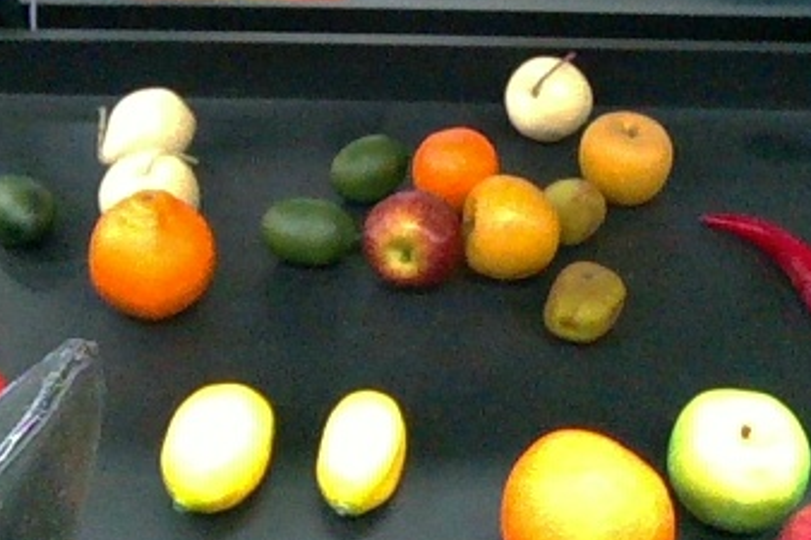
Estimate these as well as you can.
To grasp the green apple @ x=737, y=452, the gripper must open about 83 mm.
The real width of the lemon @ x=217, y=452 is roughly 65 mm.
The distance between the lens and the orange @ x=589, y=524 is 506 mm.
